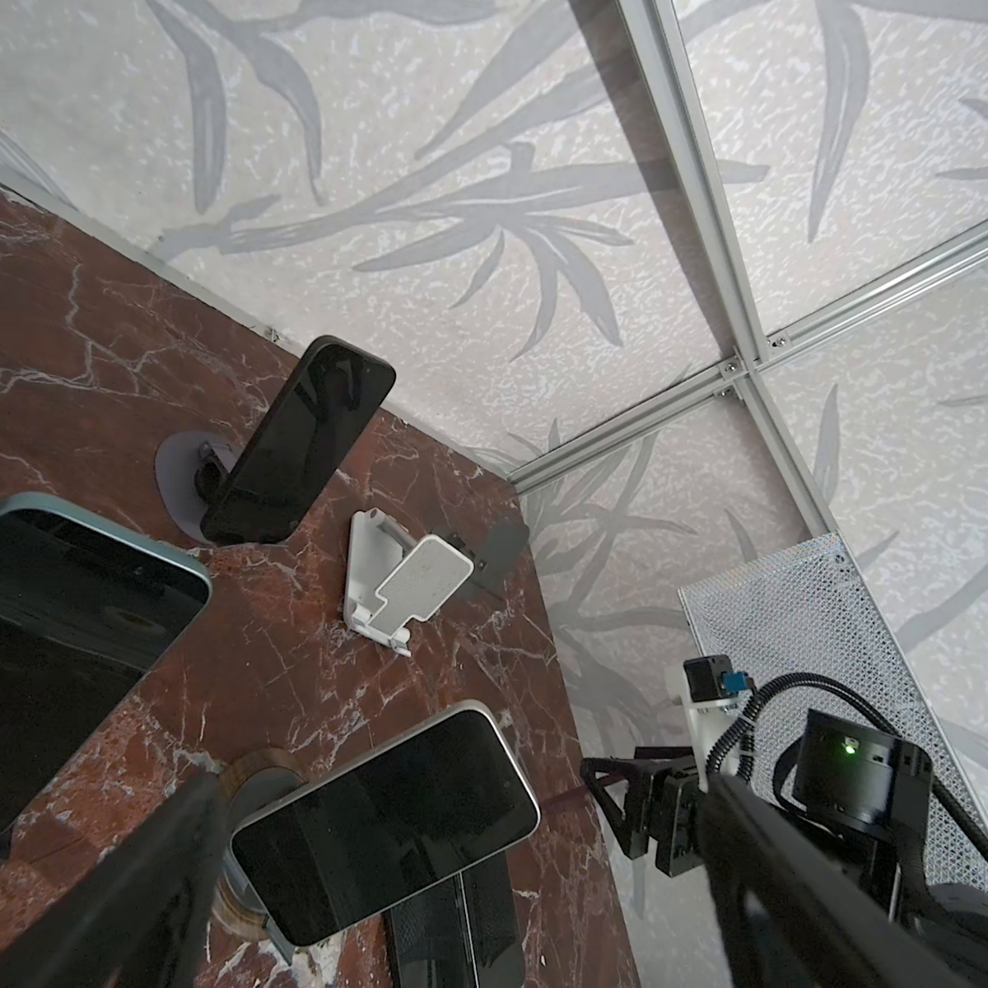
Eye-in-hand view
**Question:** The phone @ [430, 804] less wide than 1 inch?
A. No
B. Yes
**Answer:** A

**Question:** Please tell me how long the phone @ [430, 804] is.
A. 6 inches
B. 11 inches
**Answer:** A

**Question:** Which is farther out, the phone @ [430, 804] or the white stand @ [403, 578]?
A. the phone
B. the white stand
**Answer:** B

